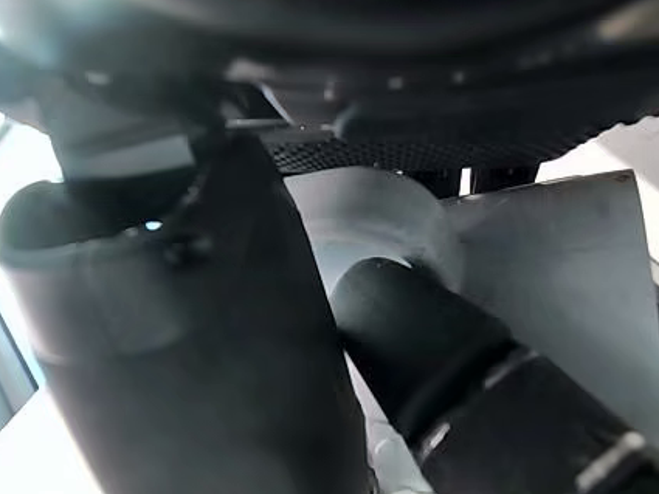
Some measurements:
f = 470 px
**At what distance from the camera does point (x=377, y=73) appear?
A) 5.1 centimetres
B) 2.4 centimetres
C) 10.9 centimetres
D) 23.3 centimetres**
A

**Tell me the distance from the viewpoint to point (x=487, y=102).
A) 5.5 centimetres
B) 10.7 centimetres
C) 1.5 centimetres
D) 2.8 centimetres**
A

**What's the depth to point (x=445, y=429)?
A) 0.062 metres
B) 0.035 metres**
A

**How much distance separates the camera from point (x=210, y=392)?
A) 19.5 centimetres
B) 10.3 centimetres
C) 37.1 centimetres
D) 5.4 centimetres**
D

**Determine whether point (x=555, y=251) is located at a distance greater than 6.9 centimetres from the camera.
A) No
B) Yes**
B

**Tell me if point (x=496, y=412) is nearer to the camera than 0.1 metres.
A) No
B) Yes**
B

